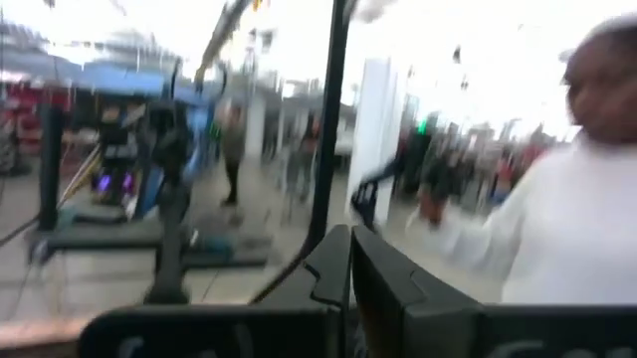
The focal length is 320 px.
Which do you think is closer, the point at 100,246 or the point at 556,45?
the point at 100,246

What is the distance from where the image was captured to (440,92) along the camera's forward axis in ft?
12.365

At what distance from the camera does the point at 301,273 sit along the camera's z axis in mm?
70

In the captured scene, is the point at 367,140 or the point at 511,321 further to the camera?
the point at 367,140

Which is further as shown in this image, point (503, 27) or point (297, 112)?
point (297, 112)

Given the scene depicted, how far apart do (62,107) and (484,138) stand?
372.5 cm

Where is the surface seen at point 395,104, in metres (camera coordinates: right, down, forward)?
(0.845, -0.876, 3.662)

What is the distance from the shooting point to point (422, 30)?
11.993 ft

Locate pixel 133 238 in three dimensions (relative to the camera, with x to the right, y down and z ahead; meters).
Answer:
(-0.637, 0.192, 1.088)

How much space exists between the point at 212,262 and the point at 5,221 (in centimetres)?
306.8

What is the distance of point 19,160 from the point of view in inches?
129.40

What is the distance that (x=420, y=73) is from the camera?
3.793 meters

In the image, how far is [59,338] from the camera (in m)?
0.585

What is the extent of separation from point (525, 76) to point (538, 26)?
48.0cm

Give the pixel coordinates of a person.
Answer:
(587, 219)

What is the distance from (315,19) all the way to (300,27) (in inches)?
8.53

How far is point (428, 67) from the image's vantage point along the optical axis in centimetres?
375.5

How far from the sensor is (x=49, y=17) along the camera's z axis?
300.9cm
